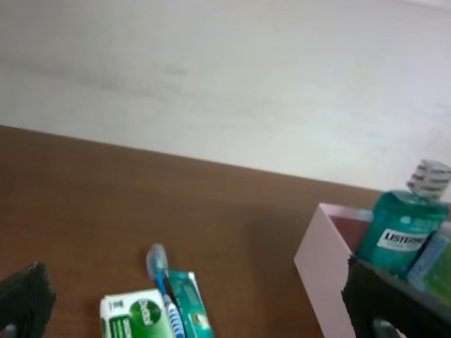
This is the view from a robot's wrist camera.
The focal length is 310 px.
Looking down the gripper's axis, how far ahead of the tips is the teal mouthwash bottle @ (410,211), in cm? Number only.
20

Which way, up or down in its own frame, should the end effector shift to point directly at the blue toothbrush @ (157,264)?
down

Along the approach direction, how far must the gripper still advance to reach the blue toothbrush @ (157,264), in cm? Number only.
18

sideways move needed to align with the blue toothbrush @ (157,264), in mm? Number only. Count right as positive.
-46

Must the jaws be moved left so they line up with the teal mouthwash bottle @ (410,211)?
No

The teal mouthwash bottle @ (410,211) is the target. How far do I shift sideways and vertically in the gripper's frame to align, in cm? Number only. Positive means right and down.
(22, 11)

